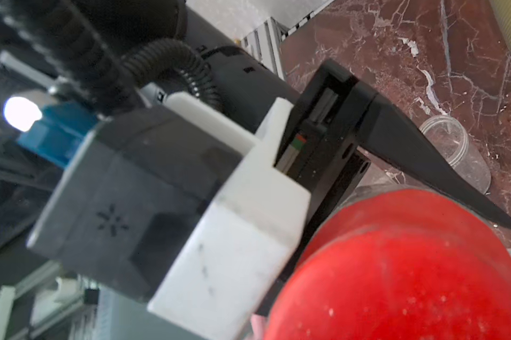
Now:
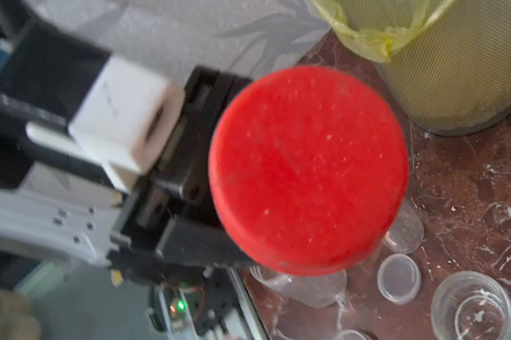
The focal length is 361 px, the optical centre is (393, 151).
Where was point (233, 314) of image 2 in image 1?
hidden
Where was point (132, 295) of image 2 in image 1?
hidden
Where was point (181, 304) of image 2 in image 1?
hidden
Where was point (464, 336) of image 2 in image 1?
hidden
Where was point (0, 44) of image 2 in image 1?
moved
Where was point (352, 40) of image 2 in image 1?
out of view
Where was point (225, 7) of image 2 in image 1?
out of view
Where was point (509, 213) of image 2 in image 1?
out of view
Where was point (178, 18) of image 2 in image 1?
out of view
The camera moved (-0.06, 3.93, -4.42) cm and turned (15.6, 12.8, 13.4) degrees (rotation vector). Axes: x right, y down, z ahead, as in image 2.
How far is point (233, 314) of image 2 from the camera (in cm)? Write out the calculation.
Match in image 1: hidden, so can't triangulate
Depth ≈ 53.0 cm
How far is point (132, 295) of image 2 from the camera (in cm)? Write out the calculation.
Match in image 1: hidden, so can't triangulate
Depth ≈ 62.0 cm
